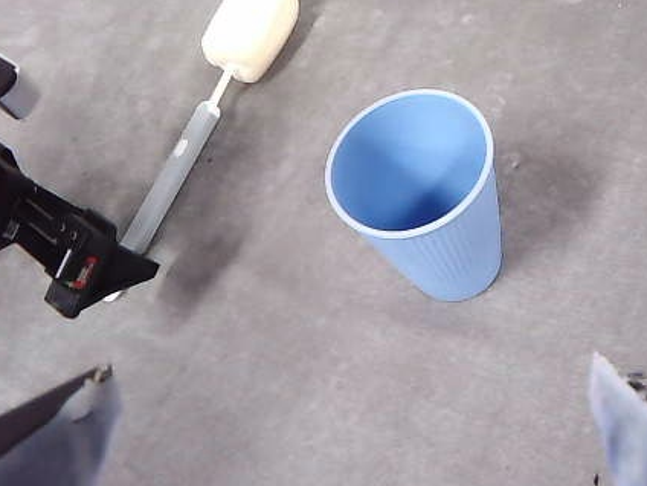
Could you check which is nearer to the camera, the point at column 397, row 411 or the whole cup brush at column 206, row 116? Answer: point at column 397, row 411
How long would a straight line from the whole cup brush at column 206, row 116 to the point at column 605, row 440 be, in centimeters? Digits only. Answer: 46.9
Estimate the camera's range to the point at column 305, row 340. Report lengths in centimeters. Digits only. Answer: 42.3
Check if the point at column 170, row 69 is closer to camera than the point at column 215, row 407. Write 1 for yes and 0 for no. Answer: 0
